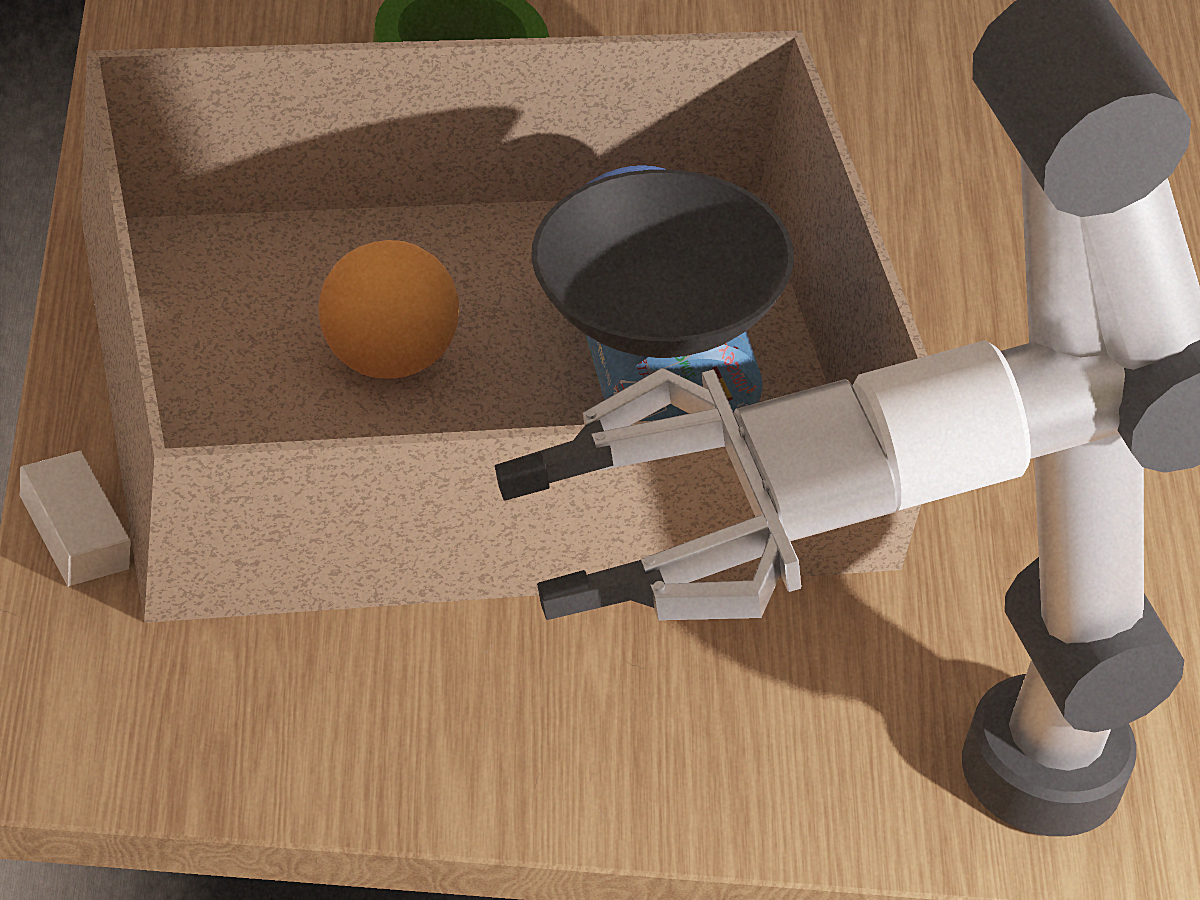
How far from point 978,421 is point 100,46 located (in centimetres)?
77.0

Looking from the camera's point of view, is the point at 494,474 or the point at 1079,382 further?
the point at 494,474

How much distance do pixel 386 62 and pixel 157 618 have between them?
0.35 meters

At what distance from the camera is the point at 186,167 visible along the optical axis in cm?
184.1

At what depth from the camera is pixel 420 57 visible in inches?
71.59

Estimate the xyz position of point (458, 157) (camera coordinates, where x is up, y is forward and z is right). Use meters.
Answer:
(0.165, 1.878, -0.080)

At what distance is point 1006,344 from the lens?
1.89 metres

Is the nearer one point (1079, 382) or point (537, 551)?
point (1079, 382)

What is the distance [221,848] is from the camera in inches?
62.19

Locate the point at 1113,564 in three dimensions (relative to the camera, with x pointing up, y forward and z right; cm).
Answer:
(-5.2, 151.3, 23.4)

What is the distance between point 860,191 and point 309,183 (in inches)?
12.43

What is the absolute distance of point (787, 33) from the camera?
6.125ft

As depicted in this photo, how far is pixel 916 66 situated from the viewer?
2.06 meters

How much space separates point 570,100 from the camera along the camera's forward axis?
1.86m

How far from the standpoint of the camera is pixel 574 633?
169.6 centimetres

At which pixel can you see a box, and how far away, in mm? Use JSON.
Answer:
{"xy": [74, 518], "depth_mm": 1671}

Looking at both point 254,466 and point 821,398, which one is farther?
point 254,466

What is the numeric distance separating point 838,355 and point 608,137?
19.1cm
